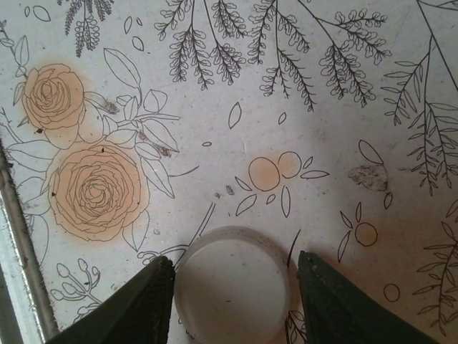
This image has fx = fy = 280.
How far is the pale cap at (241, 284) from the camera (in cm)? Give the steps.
Physical size ≈ 4.0 cm
Edges: (174, 284), (288, 284)
Size in pixels = 288 − 174 = 114 px
Depth = focal length × physical size / size in pixels = 280 × 4.0 / 114 = 9.8 cm
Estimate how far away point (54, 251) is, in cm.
10.7
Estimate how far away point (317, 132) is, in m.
0.101
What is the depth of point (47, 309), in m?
0.107
